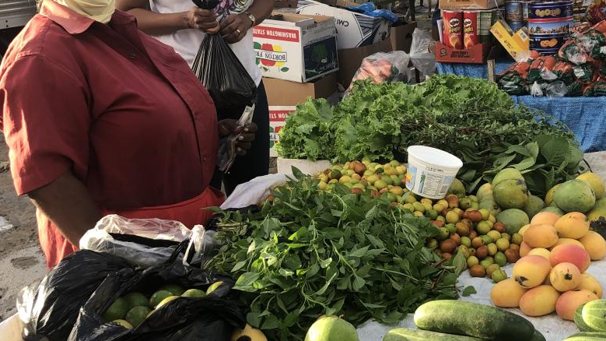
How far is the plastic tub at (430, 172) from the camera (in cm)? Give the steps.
Edges: (407, 165), (462, 165)
Real size ~ 21.2 cm
Size in the image = 462 - 407 = 55 px
Focal length ~ 730 px
Distance = focal length * real size / size in the image = 730 * 21.2 / 55 = 281.4 cm
